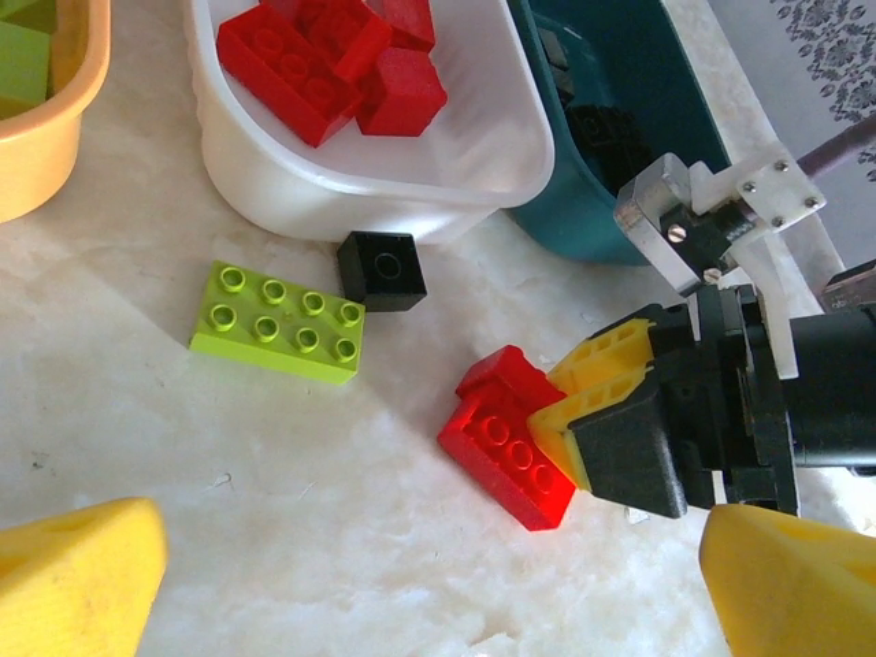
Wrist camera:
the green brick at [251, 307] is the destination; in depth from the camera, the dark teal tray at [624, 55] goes closer
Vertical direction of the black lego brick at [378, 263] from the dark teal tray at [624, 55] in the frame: down
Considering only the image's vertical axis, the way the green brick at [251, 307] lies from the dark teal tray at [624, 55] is down.
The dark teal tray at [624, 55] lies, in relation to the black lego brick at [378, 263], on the right side of it in the image.
